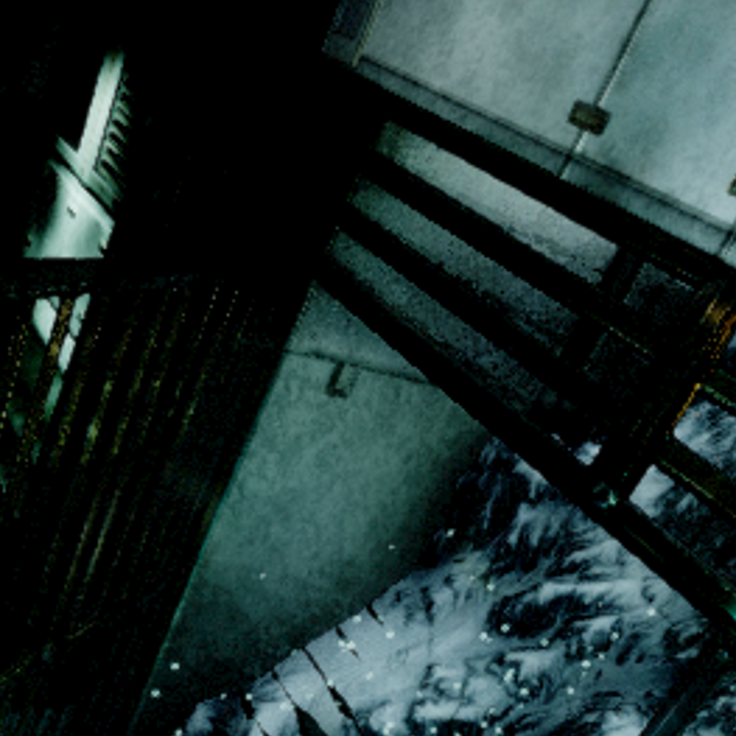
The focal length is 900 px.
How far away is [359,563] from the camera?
15.3 feet

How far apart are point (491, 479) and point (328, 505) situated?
0.91 meters

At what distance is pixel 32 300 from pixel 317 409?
79.2 inches

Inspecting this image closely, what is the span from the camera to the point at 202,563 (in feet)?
13.4

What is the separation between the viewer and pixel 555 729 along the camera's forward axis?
149 inches

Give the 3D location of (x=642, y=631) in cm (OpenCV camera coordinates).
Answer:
(123, 119, 386)

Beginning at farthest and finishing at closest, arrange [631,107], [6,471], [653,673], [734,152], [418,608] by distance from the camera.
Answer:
[6,471] → [418,608] → [653,673] → [631,107] → [734,152]

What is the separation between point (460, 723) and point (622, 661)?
81 cm

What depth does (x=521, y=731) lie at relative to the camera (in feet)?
12.8

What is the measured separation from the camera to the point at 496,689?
4.05m

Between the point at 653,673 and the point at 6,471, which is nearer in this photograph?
the point at 653,673

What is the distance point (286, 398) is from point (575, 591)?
163 cm

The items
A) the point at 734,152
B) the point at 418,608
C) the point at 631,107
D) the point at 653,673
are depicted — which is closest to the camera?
the point at 734,152

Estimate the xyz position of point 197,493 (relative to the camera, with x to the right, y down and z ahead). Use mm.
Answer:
(-750, 578, 3882)

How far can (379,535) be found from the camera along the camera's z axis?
465 centimetres

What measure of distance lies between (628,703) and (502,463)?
145 centimetres

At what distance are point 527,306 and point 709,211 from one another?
2.39 meters

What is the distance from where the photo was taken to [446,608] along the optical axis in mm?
4583

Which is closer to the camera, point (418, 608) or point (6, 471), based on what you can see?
point (418, 608)

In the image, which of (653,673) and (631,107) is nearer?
(631,107)

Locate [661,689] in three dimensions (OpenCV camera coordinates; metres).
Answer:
(1.24, 1.37, 3.60)

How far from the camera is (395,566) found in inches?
191

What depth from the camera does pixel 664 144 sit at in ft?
7.07
